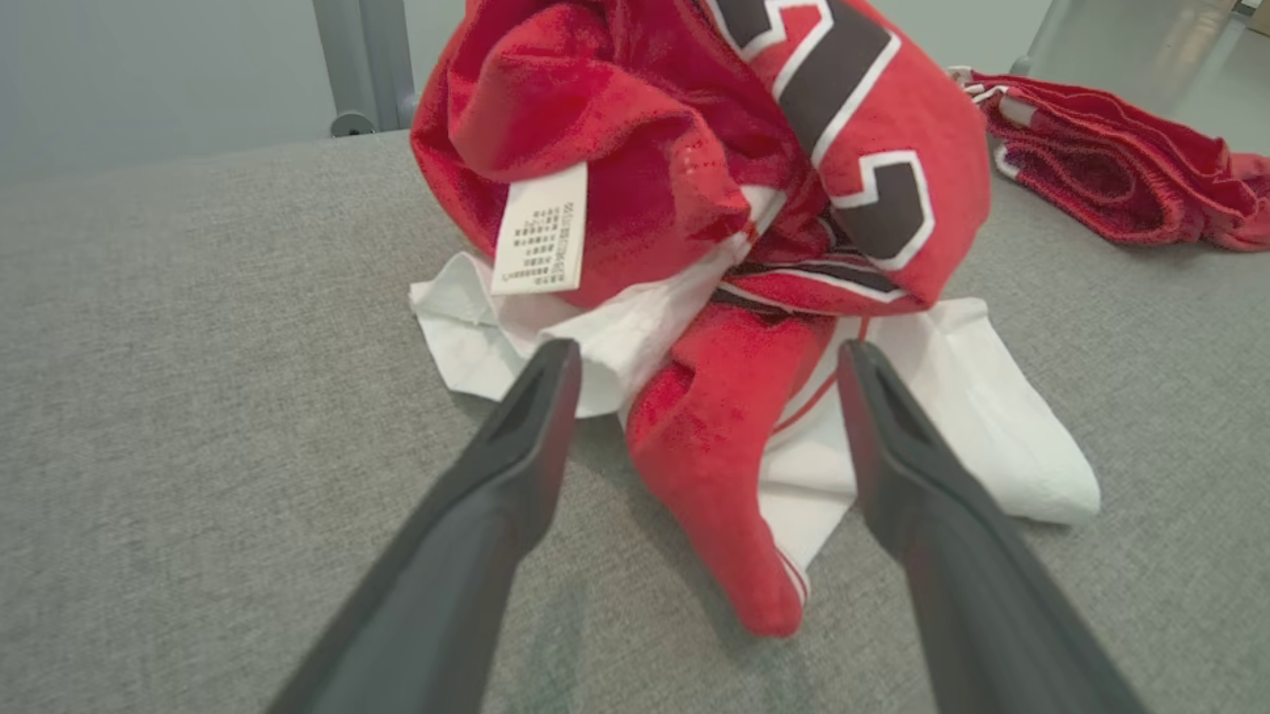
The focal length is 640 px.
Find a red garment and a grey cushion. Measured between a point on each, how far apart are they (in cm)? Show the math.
Red garment: at (1152, 181), depth ≈ 28.1 cm
Grey cushion: at (161, 423), depth ≈ 15.5 cm
Difference in the image plane ≈ 35.2 cm
Depth difference = 28.1 - 15.5 = 12.6 cm
Total distance = sqrt(difference in the image plane^2 + depth difference^2) = sqrt(35.2^2 + 12.6^2) = 37.4 cm
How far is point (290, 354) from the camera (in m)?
0.178
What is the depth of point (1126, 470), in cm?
20.0
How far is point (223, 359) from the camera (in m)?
0.173
